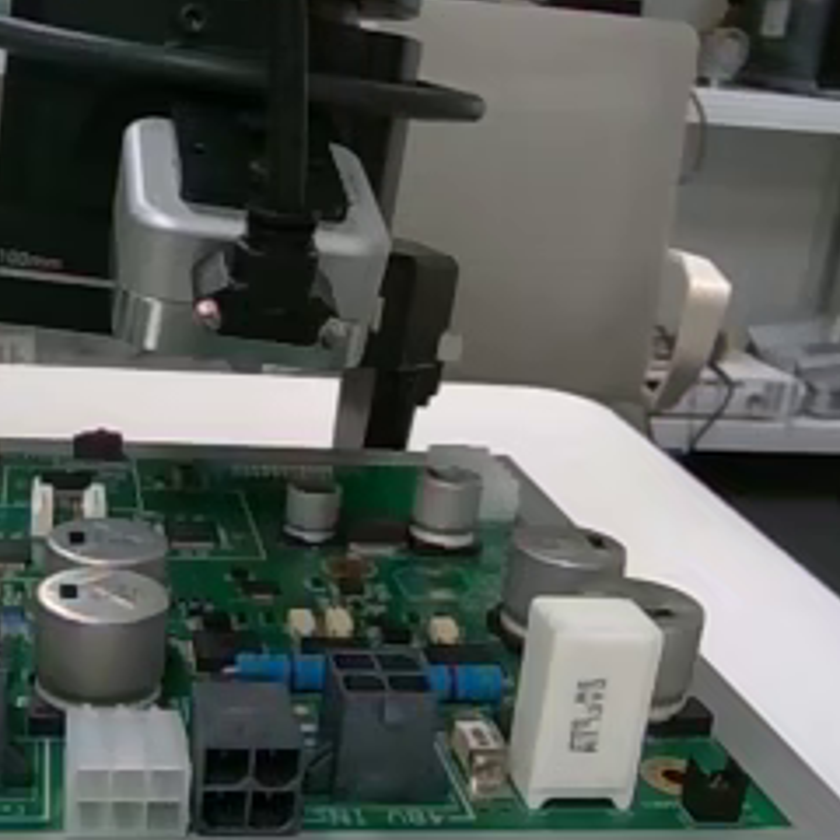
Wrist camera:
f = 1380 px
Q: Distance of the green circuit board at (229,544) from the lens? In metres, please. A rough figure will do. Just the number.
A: 0.25
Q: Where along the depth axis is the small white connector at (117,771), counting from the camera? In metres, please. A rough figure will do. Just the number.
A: 0.16
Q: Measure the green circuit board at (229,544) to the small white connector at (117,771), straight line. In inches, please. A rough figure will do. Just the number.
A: 4
